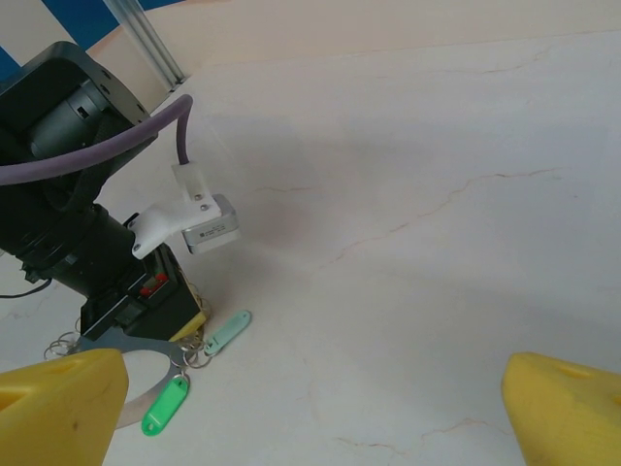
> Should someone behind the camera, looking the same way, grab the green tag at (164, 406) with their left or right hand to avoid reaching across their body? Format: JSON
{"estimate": "left"}
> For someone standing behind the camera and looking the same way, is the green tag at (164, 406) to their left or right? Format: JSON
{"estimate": "left"}
